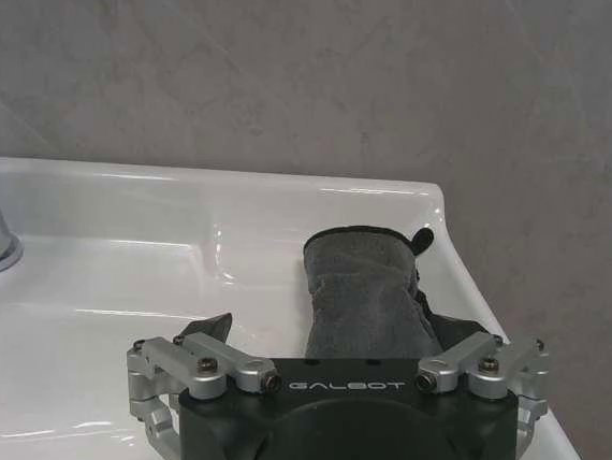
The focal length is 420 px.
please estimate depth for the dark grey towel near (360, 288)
29.2 cm

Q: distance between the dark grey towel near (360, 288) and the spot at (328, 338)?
4.4 cm

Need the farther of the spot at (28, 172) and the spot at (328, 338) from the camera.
the spot at (28, 172)

